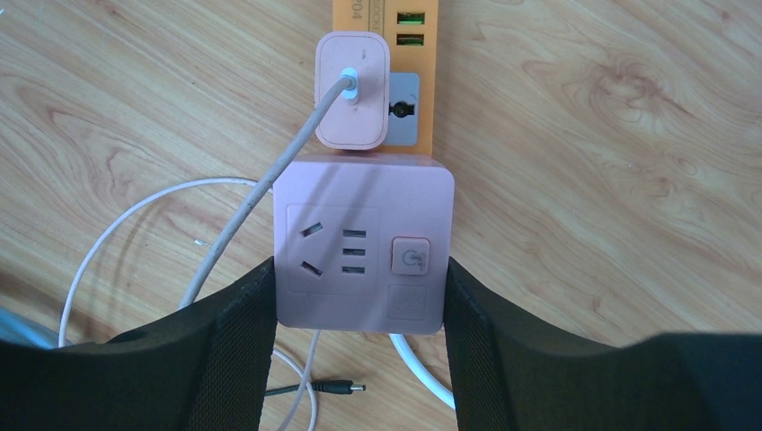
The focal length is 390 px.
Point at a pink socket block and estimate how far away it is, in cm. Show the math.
Pixel: (360, 206)
Edges: (275, 237), (449, 246)
Apparent span = √((449 − 275)² + (246 − 237)²) = 174 px
Actual span ≈ 5.7 cm
Distance from the camera = focal length × actual span / apparent span = 390 × 5.7 / 174 = 12.8 cm
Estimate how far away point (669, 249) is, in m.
0.223
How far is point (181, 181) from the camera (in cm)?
22.3
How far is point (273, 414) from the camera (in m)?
0.246
